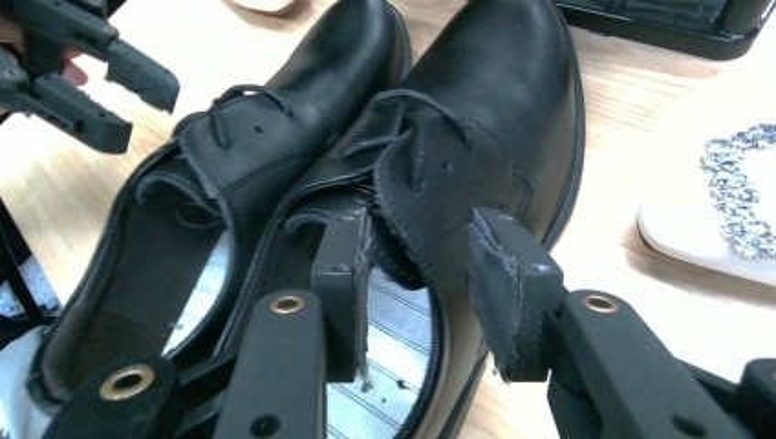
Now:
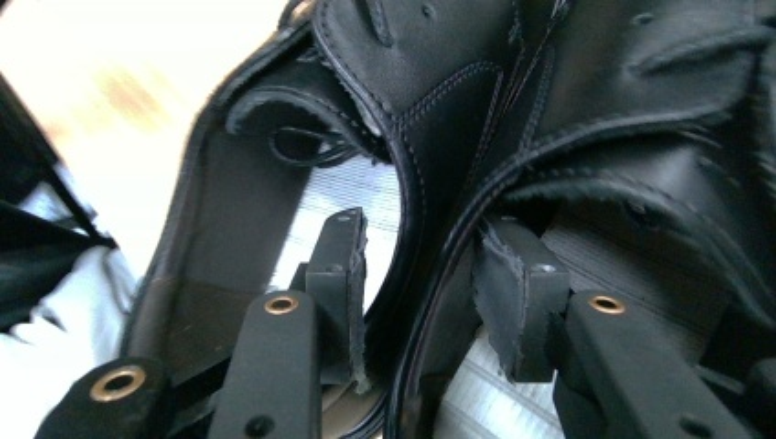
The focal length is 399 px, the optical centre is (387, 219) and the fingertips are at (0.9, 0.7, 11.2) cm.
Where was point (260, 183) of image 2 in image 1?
[172, 243]
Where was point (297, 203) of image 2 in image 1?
[206, 261]
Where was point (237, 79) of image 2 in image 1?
[141, 169]
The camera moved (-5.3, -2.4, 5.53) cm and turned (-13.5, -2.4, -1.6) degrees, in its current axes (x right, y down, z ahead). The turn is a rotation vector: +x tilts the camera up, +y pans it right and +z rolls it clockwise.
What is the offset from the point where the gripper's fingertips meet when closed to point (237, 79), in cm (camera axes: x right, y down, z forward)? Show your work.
Match in image 1: (141, 169)
Lens distortion: small
Corrected for the turn = (141, 169) rotated by (13.5, 2.4, 1.6) degrees = (152, 64)
Parallax in x = 152 - 237 = -85 px
Pixels from centre = 152 - 387 = -235 px
Depth = (focal length × move right - pixels from centre × move ahead) / parallax = (399 × (-5.3) - (-235) × 5.53) / (-85) = (-2114.7 - (-1299.55)) / (-85) = -815.15 / (-85) = 9.6 cm
Right of the camera = (x - centre x) × depth / focal length = (237 - 387) × 9.6 / 399 = -3.6 cm
Down from the camera = (y - centre y) × depth / focal length = (79 - 219) × 9.6 / 399 = -3.4 cm
Offset = (right, down, depth) - fingertips = (-3.6, -3.4, 9.6) - (0.9, 0.7, 11.2) = (-4.5, -4.1, -1.6) cm
Is that point where the fingertips would close? no
